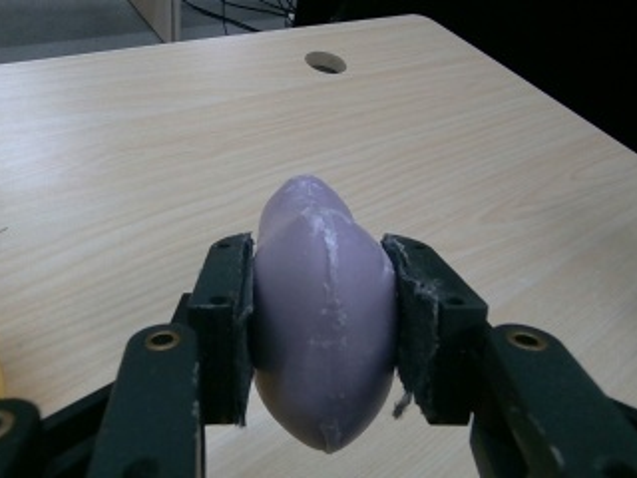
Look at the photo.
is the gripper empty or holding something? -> it's holding a smooth purple object between its two jaws.
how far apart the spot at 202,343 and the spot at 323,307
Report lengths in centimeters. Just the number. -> 2.2
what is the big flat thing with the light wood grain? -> a table or desk top
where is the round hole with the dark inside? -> in the tabletop, near its far edge
